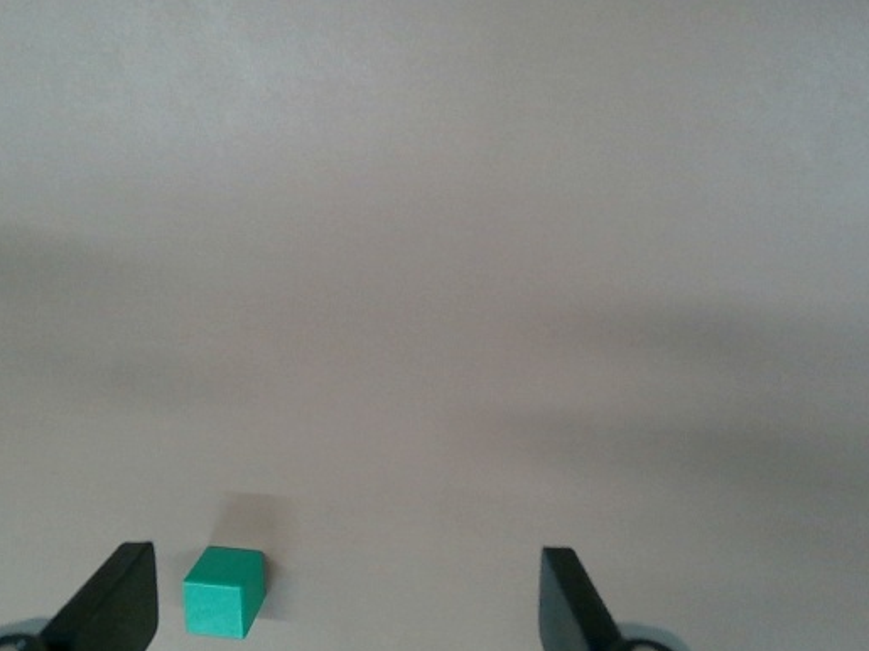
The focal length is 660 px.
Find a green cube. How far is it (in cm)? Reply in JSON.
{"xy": [223, 584], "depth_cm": 50.4}
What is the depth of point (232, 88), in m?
0.46
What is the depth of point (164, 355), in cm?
51.4
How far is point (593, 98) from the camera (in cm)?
43.1
